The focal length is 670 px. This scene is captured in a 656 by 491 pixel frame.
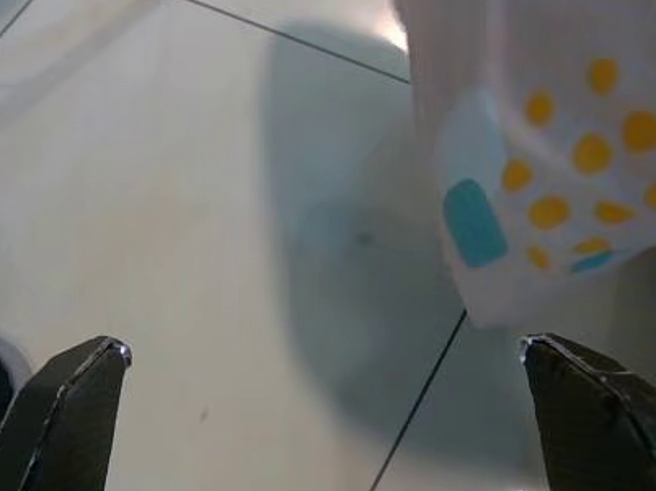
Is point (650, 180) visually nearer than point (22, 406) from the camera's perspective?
No

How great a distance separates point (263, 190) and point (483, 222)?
1.138 ft

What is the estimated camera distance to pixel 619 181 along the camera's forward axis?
0.272 meters

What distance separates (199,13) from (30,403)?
75.9 centimetres

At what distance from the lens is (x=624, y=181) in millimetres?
270

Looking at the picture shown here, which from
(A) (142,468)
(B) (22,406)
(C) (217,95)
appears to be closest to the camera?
(B) (22,406)

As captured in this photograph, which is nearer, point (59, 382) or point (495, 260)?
point (59, 382)

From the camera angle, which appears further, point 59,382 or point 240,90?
point 240,90

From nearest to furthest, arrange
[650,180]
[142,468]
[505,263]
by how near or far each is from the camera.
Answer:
[650,180] → [505,263] → [142,468]

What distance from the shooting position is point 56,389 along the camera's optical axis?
0.083 meters

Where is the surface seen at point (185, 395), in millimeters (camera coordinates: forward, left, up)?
(587, 127, -133)

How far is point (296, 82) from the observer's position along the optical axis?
0.726m

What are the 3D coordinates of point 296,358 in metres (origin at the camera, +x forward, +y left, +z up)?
(0.596, 0.029, -0.100)

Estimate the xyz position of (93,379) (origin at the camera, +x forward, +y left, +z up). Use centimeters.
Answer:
(9.2, 3.3, -1.9)

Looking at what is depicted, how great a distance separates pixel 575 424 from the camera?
95 mm

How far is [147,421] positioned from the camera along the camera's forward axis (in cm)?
57.9

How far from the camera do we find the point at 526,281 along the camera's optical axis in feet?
1.176

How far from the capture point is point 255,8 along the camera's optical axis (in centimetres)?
77.2

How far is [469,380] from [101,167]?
1.388 ft

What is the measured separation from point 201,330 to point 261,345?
0.192ft

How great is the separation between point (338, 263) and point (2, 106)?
1.392 feet

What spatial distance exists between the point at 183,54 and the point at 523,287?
20.62 inches

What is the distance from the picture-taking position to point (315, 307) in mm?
615
